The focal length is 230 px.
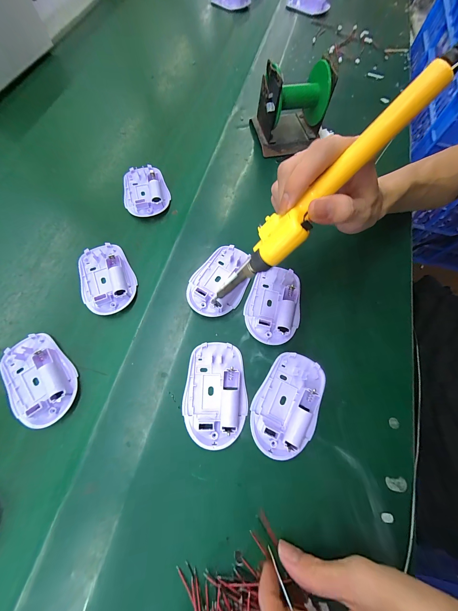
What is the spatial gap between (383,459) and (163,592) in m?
0.22

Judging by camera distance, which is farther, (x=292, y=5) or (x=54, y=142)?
(x=292, y=5)

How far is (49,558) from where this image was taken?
7.34 inches

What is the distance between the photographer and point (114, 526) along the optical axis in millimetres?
197

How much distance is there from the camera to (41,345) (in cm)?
25.1

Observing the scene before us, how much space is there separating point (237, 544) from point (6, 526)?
0.634ft

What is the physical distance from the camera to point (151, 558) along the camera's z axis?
191mm

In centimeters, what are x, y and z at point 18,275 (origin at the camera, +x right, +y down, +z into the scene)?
(-25.4, -3.6, 28.2)

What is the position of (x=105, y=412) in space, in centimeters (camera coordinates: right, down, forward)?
(-11.8, 10.3, 22.5)

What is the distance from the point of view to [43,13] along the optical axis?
0.53 m

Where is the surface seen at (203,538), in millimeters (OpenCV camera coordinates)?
(-22, 196, 198)

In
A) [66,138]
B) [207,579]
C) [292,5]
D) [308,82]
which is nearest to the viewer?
[207,579]

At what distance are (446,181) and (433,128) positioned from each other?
9.02 inches

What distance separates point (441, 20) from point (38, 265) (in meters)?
0.90

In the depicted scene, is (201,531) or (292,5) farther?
(292,5)

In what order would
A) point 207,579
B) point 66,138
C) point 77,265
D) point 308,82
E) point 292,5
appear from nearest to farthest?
point 207,579 → point 77,265 → point 308,82 → point 66,138 → point 292,5

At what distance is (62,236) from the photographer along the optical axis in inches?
12.11

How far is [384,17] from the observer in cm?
52.0

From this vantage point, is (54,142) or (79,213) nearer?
(54,142)

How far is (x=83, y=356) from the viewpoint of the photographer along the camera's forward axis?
253 millimetres

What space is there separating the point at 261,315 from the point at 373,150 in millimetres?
171

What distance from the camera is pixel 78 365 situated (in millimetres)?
249

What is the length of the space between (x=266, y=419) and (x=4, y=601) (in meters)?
0.24
